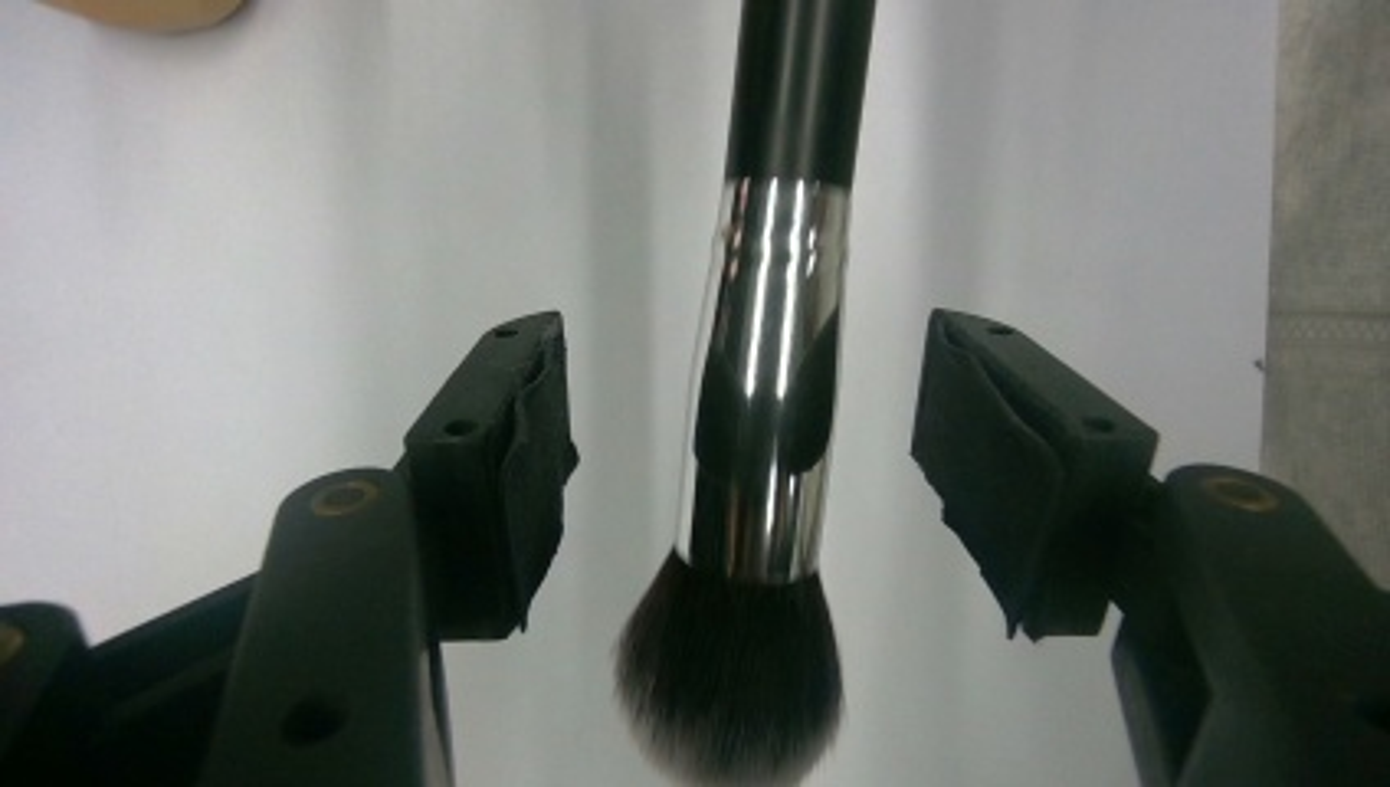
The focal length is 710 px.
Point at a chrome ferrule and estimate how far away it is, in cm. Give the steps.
Pixel: (768, 322)
Opposite edges: (745, 577), (784, 179)
Size in pixels = √((784 − 745)² + (577 − 179)²) = 400 px
True size ≈ 5.5 cm
Distance from the camera = focal length × true size ÷ size in pixels = 710 × 5.5 ÷ 400 = 9.8 cm
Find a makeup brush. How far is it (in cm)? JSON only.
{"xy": [726, 670], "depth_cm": 10.1}
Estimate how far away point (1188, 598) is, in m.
0.063
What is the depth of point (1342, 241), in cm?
21.1
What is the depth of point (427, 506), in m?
0.076
